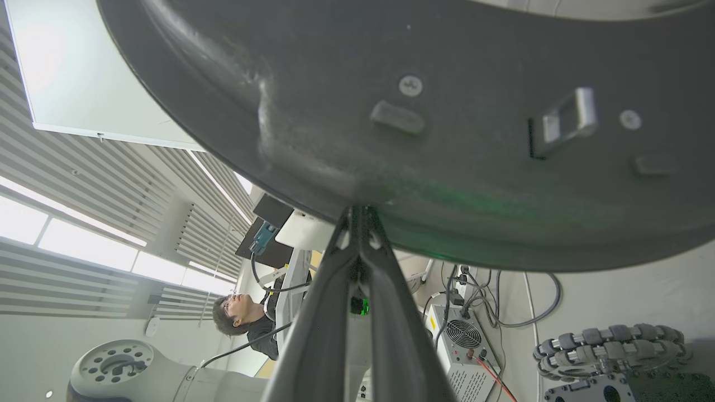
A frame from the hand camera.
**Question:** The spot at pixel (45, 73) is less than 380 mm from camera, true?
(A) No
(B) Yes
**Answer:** A

